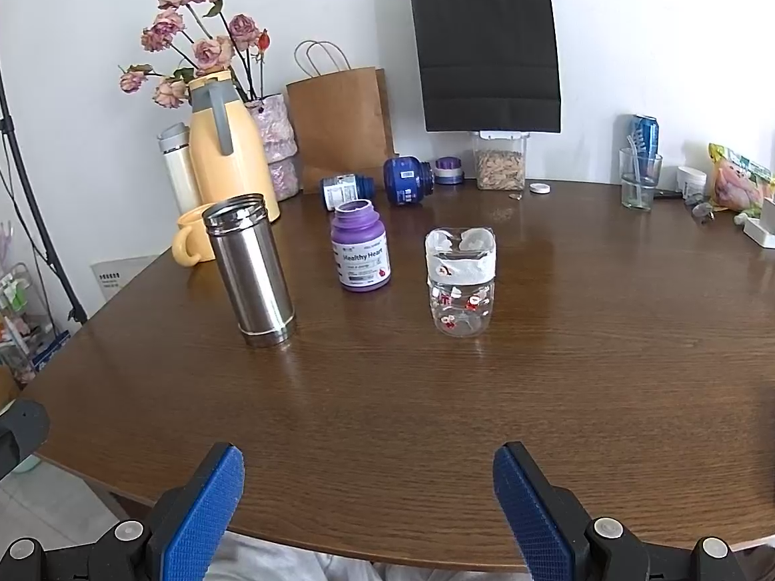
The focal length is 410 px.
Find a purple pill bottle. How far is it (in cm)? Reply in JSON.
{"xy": [360, 254], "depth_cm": 45.3}
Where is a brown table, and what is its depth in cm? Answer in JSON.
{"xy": [575, 390], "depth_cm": 30.8}
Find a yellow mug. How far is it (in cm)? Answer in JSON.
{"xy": [189, 240], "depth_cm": 60.8}
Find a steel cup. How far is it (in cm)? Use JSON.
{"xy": [250, 274], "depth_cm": 38.5}
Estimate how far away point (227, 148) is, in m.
0.608
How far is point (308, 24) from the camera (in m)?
0.675
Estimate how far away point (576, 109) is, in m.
0.662
